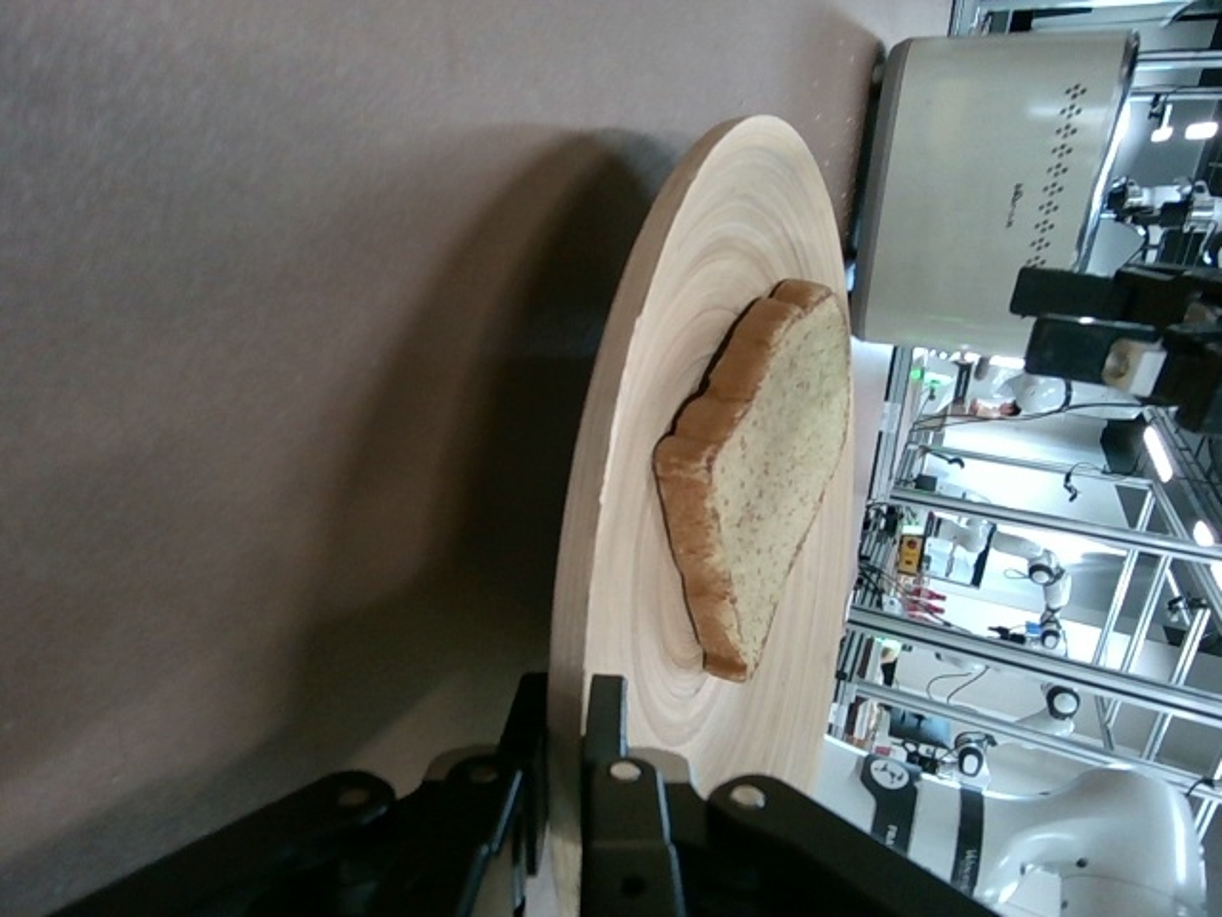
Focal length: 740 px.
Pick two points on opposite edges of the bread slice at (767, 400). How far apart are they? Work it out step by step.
Real span ≈ 12.9 cm
Edges: (687, 604), (814, 284)
Span in the image = sqrt((814 - 687)^2 + (604 - 284)^2) = 344 px
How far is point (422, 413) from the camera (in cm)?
15.8
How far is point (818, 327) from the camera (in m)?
0.29
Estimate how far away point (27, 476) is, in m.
0.09
